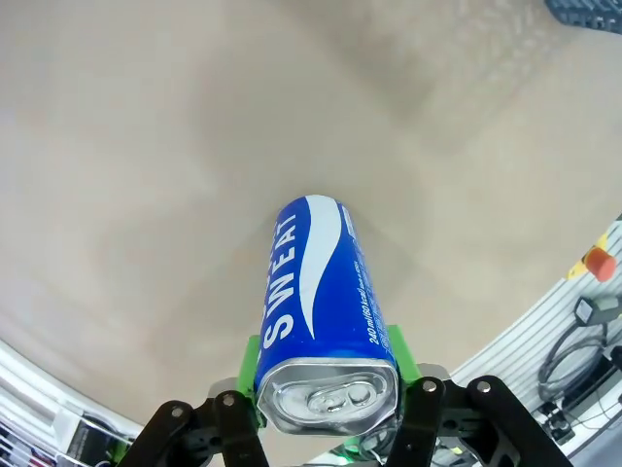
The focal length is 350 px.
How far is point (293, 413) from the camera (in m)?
0.11
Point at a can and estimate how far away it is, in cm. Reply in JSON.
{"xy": [327, 379], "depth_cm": 10.5}
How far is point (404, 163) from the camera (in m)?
0.21
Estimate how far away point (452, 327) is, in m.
0.29
